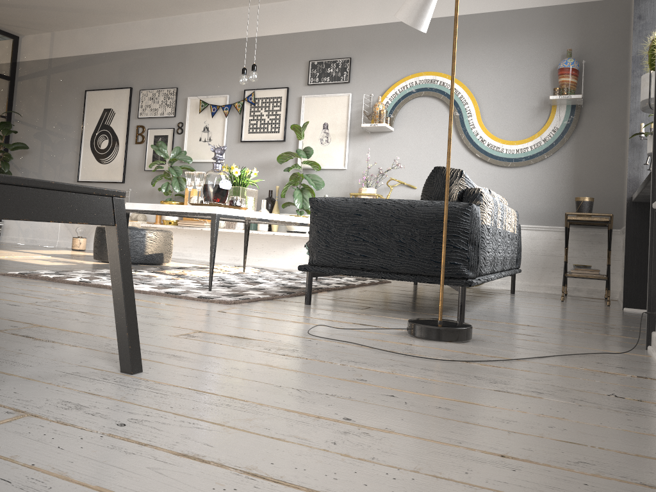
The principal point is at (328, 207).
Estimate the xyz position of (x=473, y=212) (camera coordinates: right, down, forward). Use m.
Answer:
(0.70, 0.02, 2.73)

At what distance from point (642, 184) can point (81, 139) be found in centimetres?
674

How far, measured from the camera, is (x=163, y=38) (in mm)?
7123

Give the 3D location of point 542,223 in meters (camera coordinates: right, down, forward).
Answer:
(1.93, 0.15, 5.09)

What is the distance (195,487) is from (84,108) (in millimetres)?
7610

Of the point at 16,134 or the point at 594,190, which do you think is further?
the point at 16,134

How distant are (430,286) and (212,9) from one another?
4252mm

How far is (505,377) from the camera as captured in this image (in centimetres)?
165

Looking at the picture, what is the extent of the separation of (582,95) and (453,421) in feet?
14.5

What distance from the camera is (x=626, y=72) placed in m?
4.90

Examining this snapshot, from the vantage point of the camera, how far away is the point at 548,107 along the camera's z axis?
5.15 m

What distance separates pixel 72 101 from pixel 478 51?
17.8 feet

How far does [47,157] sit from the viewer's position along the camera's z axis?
7.84m

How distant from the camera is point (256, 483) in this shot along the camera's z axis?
845mm

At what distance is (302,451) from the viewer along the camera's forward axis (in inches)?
38.6

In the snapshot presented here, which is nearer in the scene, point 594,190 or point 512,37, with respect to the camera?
point 594,190

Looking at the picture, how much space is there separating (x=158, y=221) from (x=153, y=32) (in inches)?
97.6

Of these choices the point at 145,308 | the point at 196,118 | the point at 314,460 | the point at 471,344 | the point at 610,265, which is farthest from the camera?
the point at 196,118

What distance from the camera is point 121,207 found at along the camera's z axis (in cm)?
143

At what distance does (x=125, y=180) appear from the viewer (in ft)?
23.6

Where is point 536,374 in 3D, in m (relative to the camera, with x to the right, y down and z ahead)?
(0.63, 0.50, 1.71)

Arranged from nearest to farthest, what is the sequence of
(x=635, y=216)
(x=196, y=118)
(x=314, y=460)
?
(x=314, y=460)
(x=635, y=216)
(x=196, y=118)

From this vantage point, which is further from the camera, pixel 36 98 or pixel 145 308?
pixel 36 98
